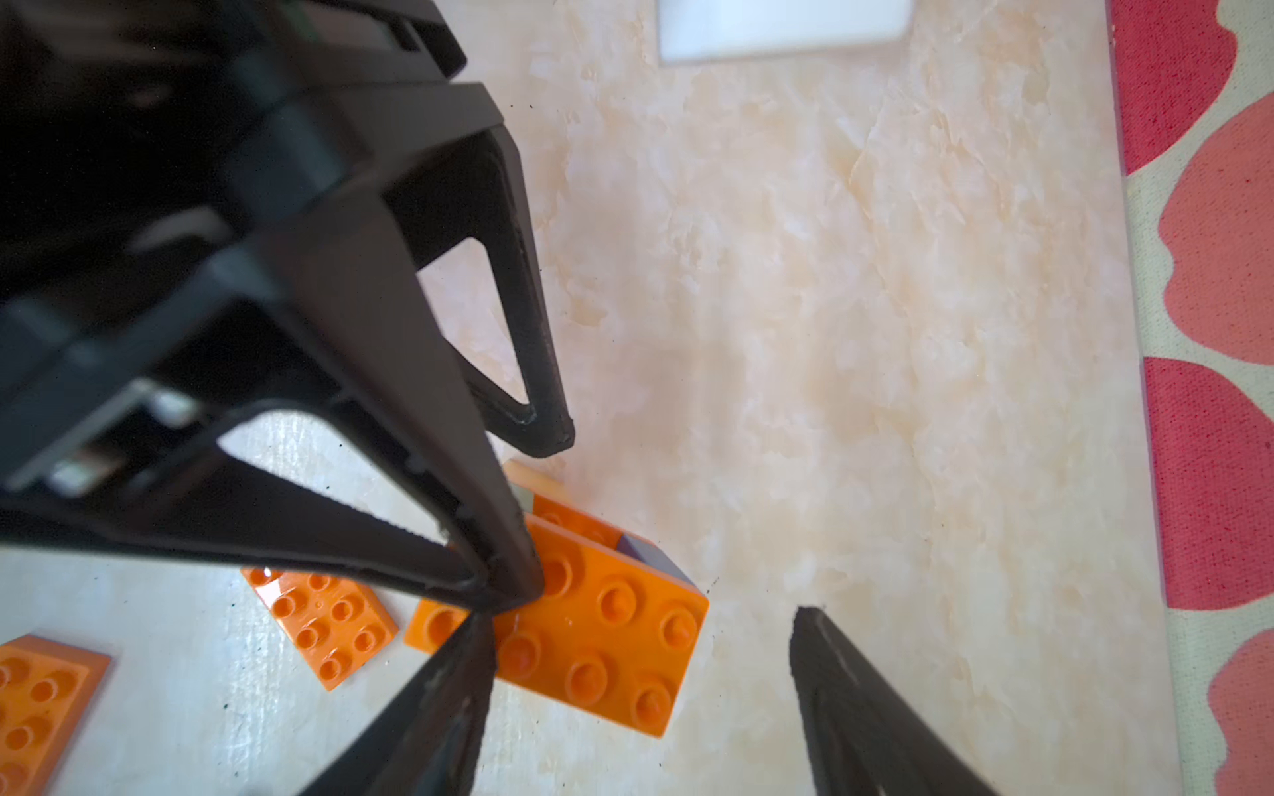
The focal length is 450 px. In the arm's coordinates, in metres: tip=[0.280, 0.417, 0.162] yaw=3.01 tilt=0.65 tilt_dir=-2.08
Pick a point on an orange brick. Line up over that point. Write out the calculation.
Orange brick: at (338, 625)
Going straight down, the gripper lands at: (634, 626)
Error right in the picture ≈ -0.102 m
Error up in the picture ≈ -0.037 m
Picture right, in the arm's axes = (cos(yaw), sin(yaw)) = (cos(3.01), sin(3.01)) = (-0.991, 0.131)
Picture up, in the arm's axes = (-sin(yaw), cos(yaw)) = (-0.131, -0.991)
Move = error right × picture right + error up × picture up = -0.102 × (-0.991, 0.131) + (-0.037) × (-0.131, -0.991) = (0.106, 0.023) m
Target = tip + move = (0.280, 0.417) + (0.106, 0.023) = (0.386, 0.440) m
Distance to move = √(0.106² + 0.023²) = 0.108 m
Lined up before moving (within 0.02 m)? 0.108 ≥ 0.02, so no
